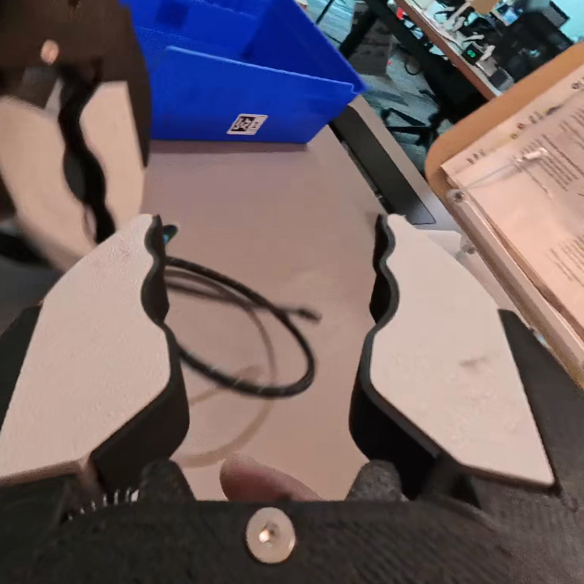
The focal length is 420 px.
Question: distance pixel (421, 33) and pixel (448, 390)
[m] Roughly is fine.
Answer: 2.19

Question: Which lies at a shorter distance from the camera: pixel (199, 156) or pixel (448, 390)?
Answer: pixel (448, 390)

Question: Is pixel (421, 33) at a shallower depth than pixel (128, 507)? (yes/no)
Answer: no

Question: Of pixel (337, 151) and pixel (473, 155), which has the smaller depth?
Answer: pixel (473, 155)

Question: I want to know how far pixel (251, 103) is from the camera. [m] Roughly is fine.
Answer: 0.39

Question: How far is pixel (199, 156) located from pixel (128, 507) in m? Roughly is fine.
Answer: 0.39

